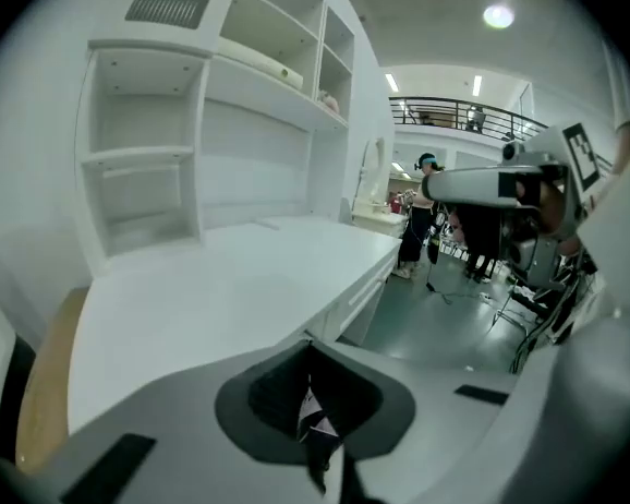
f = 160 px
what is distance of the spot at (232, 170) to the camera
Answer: Close to 597 millimetres.
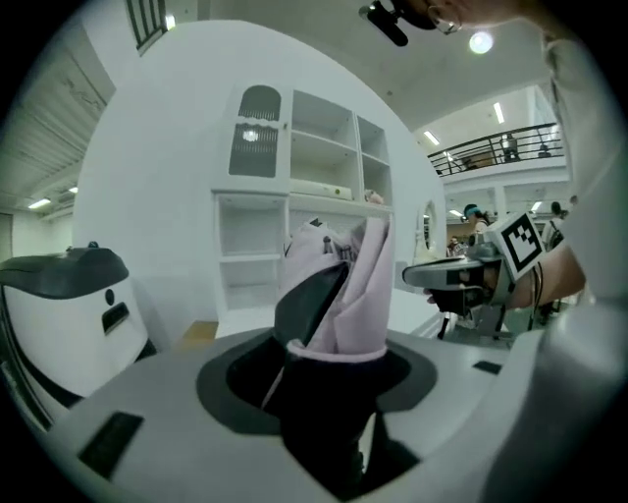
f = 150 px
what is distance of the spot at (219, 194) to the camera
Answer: Close to 459 millimetres.
